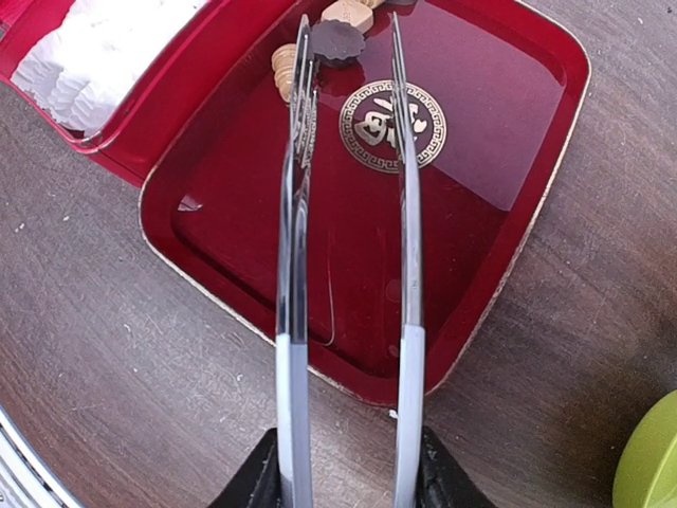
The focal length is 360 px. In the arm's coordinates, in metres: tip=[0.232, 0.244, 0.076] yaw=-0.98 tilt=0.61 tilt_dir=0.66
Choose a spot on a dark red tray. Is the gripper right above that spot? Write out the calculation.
Dark red tray: at (506, 74)
Spot straight below the gripper: (356, 397)
Gap right in the image ≈ 0.093 m
Gap up in the image ≈ 0.170 m
Image right, in the arm's axes = (cos(yaw), sin(yaw)) = (cos(-0.98), sin(-0.98)) = (0.557, -0.830)
Image up, in the arm's axes = (-sin(yaw), cos(yaw)) = (0.830, 0.557)
Move = gap right · image right + gap up · image up = 0.093 · (0.557, -0.830) + 0.170 · (0.830, 0.557) = (0.193, 0.018) m
Target = tip + move = (0.232, 0.244) + (0.193, 0.018) = (0.425, 0.262) m
Distance to move = √(0.193² + 0.018²) = 0.194 m
Lined up (within 0.02 m)? 0.194 ≥ 0.02, so no
